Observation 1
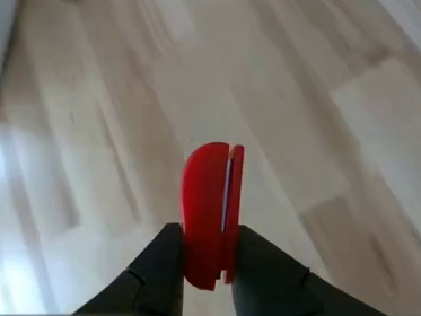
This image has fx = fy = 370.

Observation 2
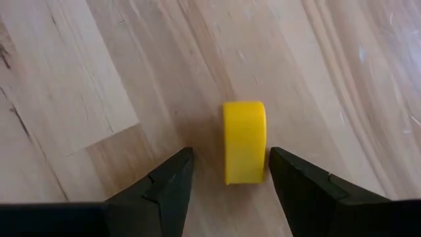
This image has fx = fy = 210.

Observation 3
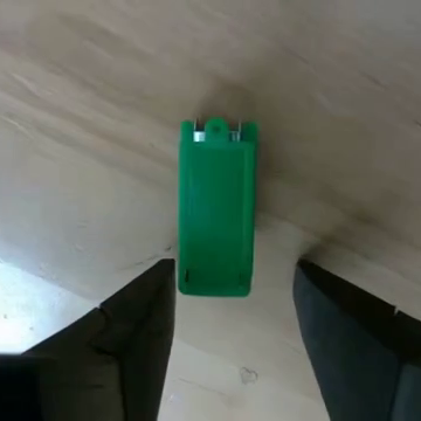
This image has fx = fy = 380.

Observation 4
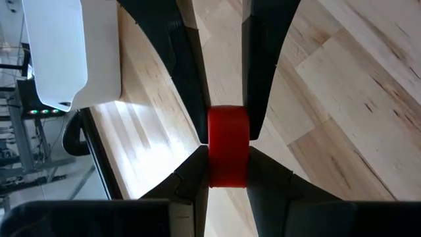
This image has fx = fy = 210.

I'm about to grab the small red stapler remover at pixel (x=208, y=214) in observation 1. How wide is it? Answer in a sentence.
The width of the small red stapler remover at pixel (x=208, y=214) in observation 1 is 1.5cm.
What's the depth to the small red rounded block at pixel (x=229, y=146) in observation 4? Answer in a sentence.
Along the camera's viewing axis, the small red rounded block at pixel (x=229, y=146) in observation 4 is 8.9cm out.
